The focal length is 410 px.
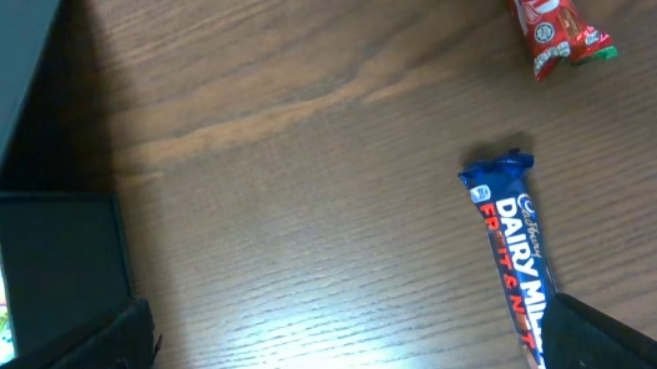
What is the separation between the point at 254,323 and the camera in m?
0.254

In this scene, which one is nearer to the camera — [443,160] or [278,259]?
[443,160]

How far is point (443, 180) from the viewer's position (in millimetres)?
229

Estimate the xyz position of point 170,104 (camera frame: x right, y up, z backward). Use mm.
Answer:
(-104, 53, -269)

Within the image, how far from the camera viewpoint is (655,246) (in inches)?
8.08

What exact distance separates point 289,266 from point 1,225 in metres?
0.147

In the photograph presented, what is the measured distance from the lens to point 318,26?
0.810ft

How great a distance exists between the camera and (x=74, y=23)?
11.28 inches

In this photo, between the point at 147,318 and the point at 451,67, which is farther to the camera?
the point at 451,67

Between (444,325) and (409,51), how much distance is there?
0.523 feet

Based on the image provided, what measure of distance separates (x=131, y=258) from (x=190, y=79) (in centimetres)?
12.5

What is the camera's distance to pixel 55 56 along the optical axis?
29.0 centimetres

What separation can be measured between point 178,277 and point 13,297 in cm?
8.7

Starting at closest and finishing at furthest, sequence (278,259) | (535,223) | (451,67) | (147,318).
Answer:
1. (147,318)
2. (535,223)
3. (451,67)
4. (278,259)

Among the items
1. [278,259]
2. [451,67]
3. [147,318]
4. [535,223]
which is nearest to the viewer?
[147,318]

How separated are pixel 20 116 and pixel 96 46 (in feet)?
0.283

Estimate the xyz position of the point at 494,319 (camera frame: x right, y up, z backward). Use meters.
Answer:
(0.093, -0.075, -0.222)

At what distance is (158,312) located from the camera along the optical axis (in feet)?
0.881

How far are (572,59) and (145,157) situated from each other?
260 millimetres

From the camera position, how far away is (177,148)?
0.267 metres

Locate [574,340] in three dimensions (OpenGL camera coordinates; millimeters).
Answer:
(48, -31, -77)

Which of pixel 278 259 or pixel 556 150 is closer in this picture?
pixel 556 150

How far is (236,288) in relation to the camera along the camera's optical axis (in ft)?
0.842
